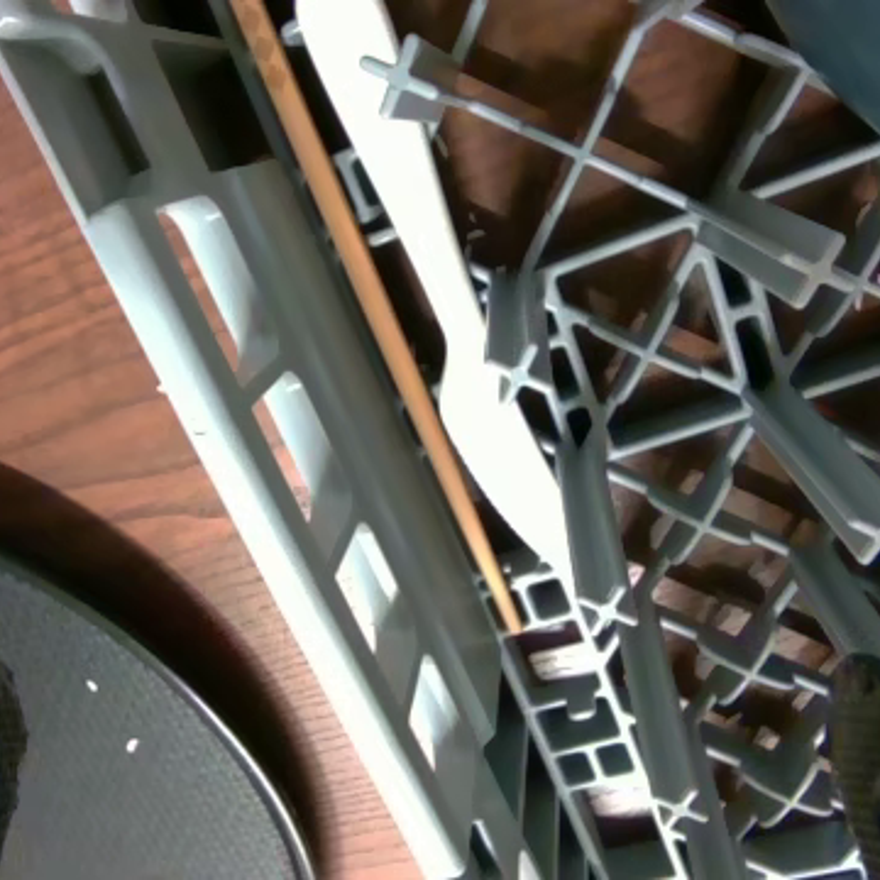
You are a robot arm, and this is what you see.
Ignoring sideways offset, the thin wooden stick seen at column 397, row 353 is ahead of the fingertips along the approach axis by 13.2 centimeters.
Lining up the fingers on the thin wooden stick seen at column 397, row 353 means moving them 0.8 centimeters left and 0.2 centimeters up.
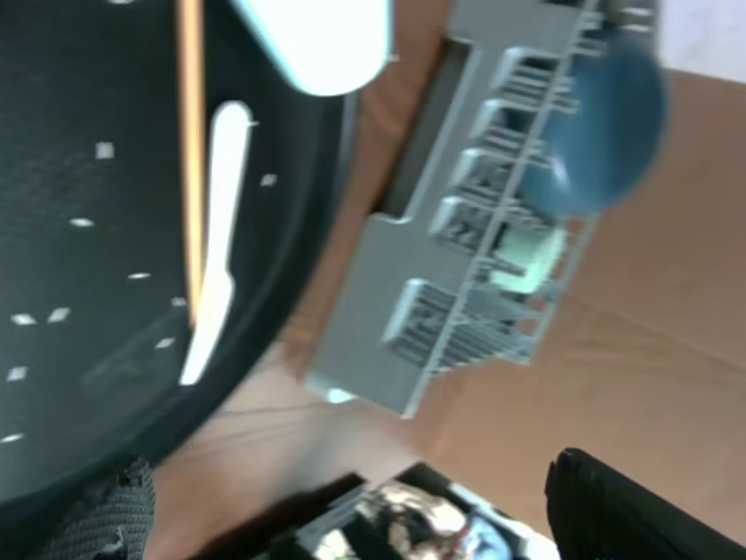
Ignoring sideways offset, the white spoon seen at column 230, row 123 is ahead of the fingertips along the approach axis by 21.2 centimeters.
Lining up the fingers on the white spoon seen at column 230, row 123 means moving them 6.3 centimeters left and 3.1 centimeters up.
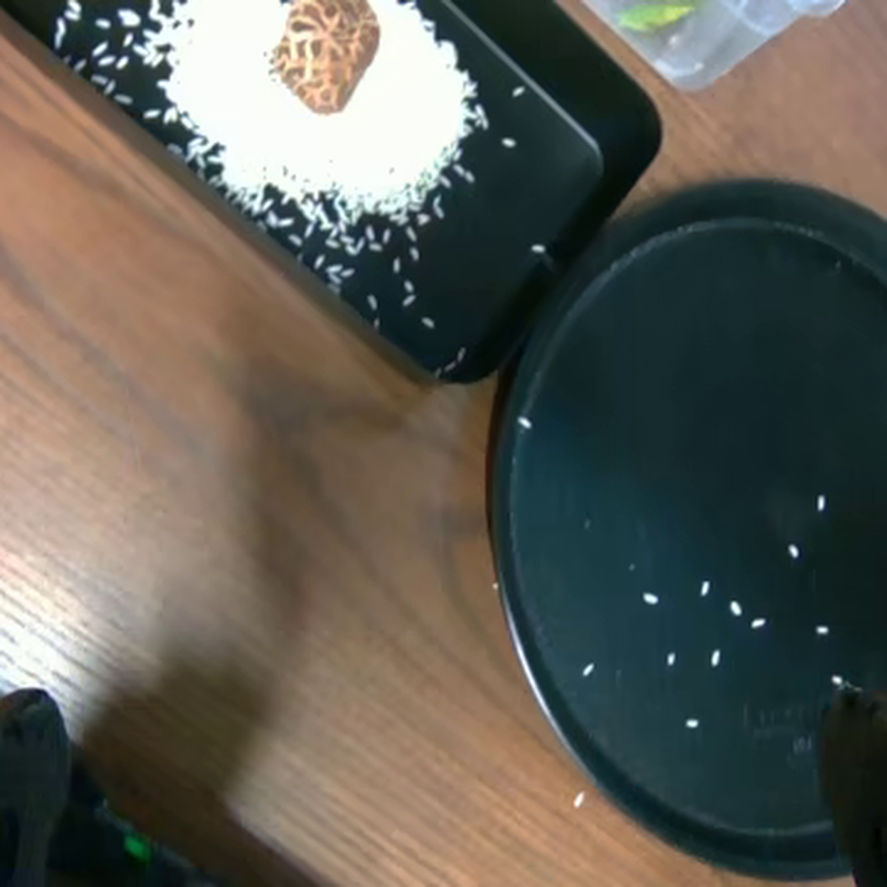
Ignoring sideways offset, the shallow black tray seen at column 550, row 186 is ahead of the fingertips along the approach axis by 35.5 centimeters.
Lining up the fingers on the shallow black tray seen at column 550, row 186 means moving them 5.4 centimeters right and 1.1 centimeters up.
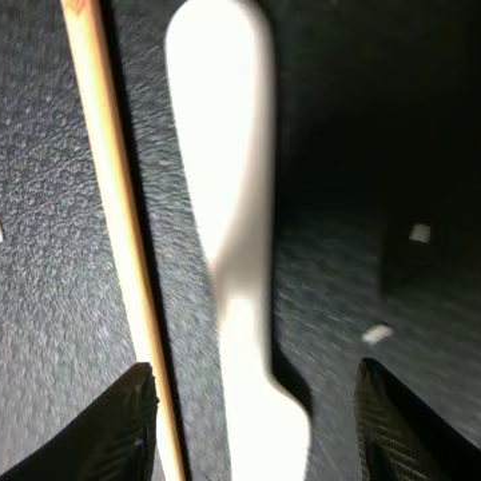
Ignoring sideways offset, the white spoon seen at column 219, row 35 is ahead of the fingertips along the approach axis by 3.7 centimeters.
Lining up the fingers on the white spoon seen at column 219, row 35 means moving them 0.8 centimeters left and 7.2 centimeters up.
